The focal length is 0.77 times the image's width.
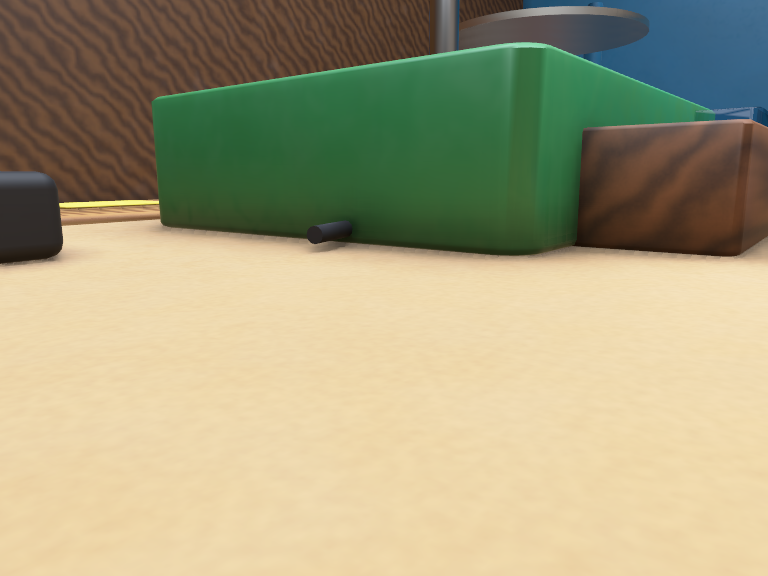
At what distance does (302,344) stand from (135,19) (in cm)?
145.6

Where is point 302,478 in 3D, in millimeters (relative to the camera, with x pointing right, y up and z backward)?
(-15, -36, -112)

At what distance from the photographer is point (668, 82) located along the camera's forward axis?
251.3 cm

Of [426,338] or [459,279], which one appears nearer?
[426,338]

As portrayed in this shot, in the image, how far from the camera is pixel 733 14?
233.5cm

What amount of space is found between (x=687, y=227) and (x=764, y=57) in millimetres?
2416

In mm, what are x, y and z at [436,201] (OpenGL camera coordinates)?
(38, 63, -435)

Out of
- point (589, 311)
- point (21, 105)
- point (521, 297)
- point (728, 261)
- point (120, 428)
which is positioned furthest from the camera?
point (21, 105)

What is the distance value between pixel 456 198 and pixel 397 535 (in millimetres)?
349

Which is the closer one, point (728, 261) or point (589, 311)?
point (589, 311)

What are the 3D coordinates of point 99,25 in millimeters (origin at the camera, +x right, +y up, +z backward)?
(-632, 583, -1324)

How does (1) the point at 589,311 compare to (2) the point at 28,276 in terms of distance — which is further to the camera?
(2) the point at 28,276

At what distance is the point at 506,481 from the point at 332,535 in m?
0.035

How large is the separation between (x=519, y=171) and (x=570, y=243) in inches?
3.52

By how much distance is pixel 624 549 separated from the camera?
3.56 inches

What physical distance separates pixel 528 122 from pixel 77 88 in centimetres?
123.4

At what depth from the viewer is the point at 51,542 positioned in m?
0.093

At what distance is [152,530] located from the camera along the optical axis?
0.096 metres

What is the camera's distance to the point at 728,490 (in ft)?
0.351

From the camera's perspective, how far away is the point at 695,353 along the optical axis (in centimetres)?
18.8

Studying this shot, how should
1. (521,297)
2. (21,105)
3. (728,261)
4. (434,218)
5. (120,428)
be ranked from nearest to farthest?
(120,428) → (521,297) → (728,261) → (434,218) → (21,105)

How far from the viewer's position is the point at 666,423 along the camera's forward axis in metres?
0.136

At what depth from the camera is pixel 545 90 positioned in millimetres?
391
